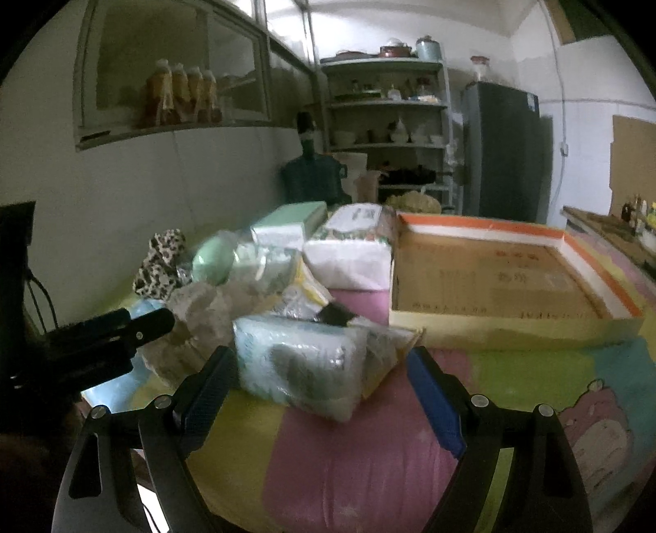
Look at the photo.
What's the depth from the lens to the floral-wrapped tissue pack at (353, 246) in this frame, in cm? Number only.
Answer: 22.6
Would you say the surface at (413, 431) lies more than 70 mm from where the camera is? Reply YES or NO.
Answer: YES
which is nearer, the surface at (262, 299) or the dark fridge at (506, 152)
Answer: surface at (262, 299)
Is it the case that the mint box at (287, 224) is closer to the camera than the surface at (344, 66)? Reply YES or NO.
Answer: YES
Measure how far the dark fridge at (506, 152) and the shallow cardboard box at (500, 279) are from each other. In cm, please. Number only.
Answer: 184.1
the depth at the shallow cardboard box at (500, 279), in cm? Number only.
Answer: 23.0
